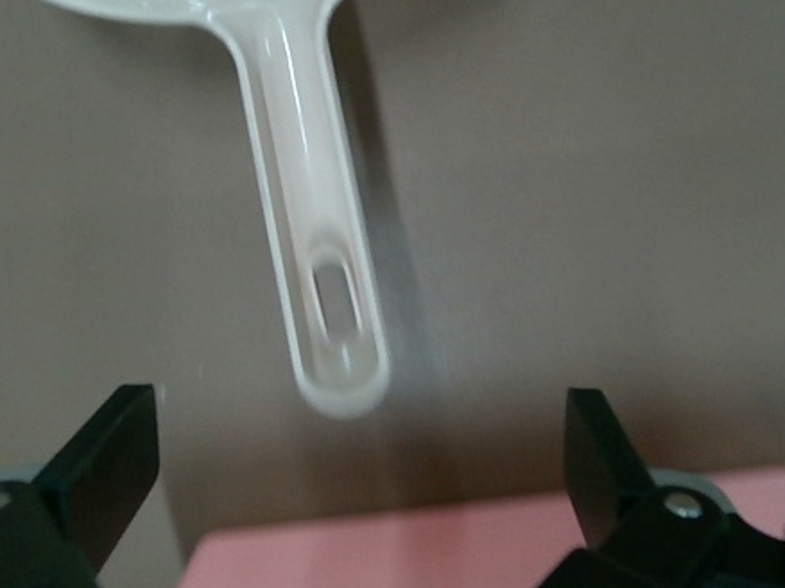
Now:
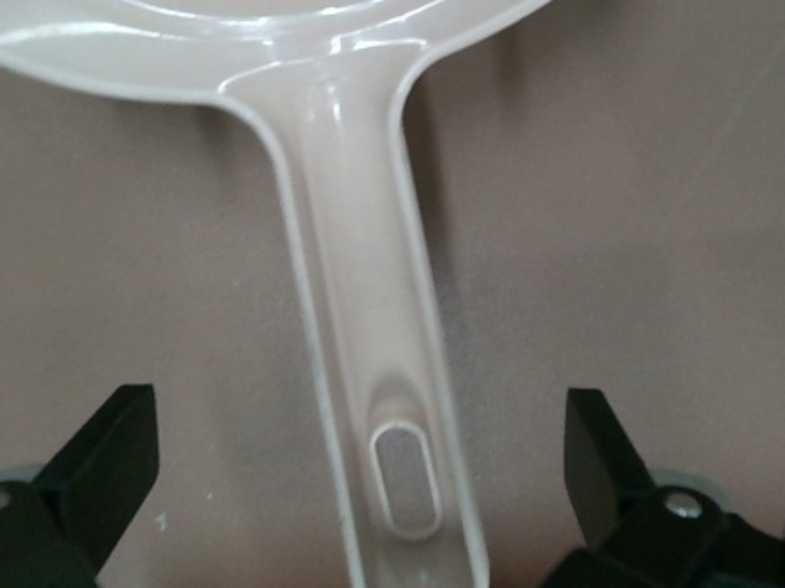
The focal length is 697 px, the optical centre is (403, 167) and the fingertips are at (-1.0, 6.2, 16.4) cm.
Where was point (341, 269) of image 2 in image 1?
[288, 146]
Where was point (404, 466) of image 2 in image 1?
[334, 290]
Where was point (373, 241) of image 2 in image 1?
[309, 125]
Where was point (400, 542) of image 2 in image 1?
[331, 343]
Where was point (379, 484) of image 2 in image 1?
[315, 304]
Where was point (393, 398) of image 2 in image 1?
[325, 241]
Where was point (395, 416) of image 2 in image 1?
[326, 252]
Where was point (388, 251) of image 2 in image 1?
[319, 132]
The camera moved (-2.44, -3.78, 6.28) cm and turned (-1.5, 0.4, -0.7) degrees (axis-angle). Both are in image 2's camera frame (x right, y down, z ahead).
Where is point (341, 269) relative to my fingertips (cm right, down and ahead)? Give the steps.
In image 1: (288, 146)
Lens distortion: small
Corrected for the turn = (288, 146) rotated by (1.5, -0.4, 0.7) degrees = (283, 126)
Disparity in y = 126 - 269 = -143 px
Pixels from centre = 126 - 167 = -41 px
Depth = (focal length * move down - pixels from centre * move ahead) / disparity = (697 * (-3.78) - (-41) * 6.28) / (-143) = (-2634.66 - (-257.48)) / (-143) = -2377.18 / (-143) = 16.6 cm
Right of the camera = (x - centre x) * depth / focal length = (341 - 403) * 16.6 / 697 = -1.5 cm
Down from the camera = (y - centre y) * depth / focal length = (269 - 167) * 16.6 / 697 = 2.4 cm
Offset = (right, down, depth) - fingertips = (-1.5, 2.4, 16.6) - (-1.0, 6.2, 16.4) = (-0.5, -3.8, 0.2) cm
Would the fingertips close on that exact spot? no
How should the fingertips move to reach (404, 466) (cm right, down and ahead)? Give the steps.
In image 1: (334, 290)
Lens distortion: small
Corrected for the turn = (334, 290) rotated by (1.5, -0.4, 0.7) degrees = (328, 270)
Disparity in y = 270 - 466 = -196 px
Pixels from centre = 270 - 167 = 103 px
Depth = (focal length * move down - pixels from centre * move ahead) / disparity = (697 * (-3.78) - 103 * 6.28) / (-196) = (-2634.66 - 646.84) / (-196) = -3281.5 / (-196) = 16.7 cm
Right of the camera = (x - centre x) * depth / focal length = (404 - 403) * 16.7 / 697 = 0.0 cm
Down from the camera = (y - centre y) * depth / focal length = (466 - 167) * 16.7 / 697 = 7.2 cm
Offset = (right, down, depth) - fingertips = (0.0, 7.2, 16.7) - (-1.0, 6.2, 16.4) = (1.0, 1.0, 0.3) cm
Would the fingertips close on that exact spot? maybe
